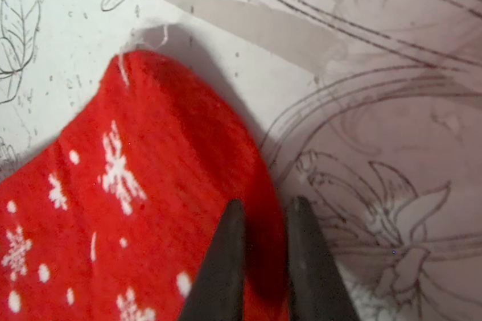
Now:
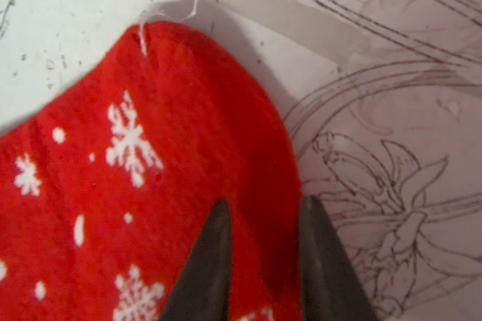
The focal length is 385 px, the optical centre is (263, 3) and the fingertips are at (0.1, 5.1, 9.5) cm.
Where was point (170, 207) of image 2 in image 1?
[155, 236]
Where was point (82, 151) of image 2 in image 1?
[92, 172]
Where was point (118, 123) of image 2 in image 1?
[108, 151]
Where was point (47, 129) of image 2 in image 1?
[66, 151]
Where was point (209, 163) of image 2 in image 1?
[184, 196]
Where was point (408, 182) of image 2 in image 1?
[404, 211]
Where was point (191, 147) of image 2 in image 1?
[166, 179]
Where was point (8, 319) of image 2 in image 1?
[51, 317]
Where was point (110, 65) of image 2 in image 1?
[102, 95]
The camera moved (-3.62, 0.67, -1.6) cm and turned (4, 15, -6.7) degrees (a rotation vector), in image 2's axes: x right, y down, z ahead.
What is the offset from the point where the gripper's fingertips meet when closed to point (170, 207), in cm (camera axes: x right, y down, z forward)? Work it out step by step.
Match in image 1: (155, 236)
Lens distortion: small
With the camera's turn undone = (155, 236) rotated by (-4, -15, 6.7) degrees = (-9, 286)
Parallax in x = -9 - 170 = -179 px
Pixels from centre = -9 - 263 = -272 px
Depth = (focal length * move right - pixels from centre * move ahead) / parallax = (385 * (-3.62) - (-272) * (-1.6)) / (-179) = (-1393.7 - 435.2) / (-179) = -1828.9 / (-179) = 10.2 cm
Right of the camera ≈ -2.5 cm
Down from the camera ≈ 5.0 cm
From the fingertips = (right, down, depth) - fingertips = (-2.5, 5.0, 10.2) - (0.1, 5.1, 9.5) = (-2.6, -0.1, 0.7) cm
Would the fingertips close on that exact spot? maybe
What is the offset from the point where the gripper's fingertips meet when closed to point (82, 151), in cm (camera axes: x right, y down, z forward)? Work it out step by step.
Match in image 1: (92, 172)
Lens distortion: small
With the camera's turn undone = (92, 172) rotated by (-4, -15, 6.7) degrees = (-85, 208)
Parallax in x = -85 - 82 = -167 px
Pixels from centre = -85 - 263 = -348 px
Depth = (focal length * move right - pixels from centre * move ahead) / parallax = (385 * (-3.62) - (-348) * (-1.6)) / (-167) = (-1393.7 - 556.8) / (-167) = -1950.5 / (-167) = 11.7 cm
Right of the camera ≈ -5.5 cm
Down from the camera ≈ 4.2 cm
From the fingertips = (right, down, depth) - fingertips = (-5.5, 4.2, 11.7) - (0.1, 5.1, 9.5) = (-5.6, -0.9, 2.2) cm
Would the fingertips close on that exact spot? no
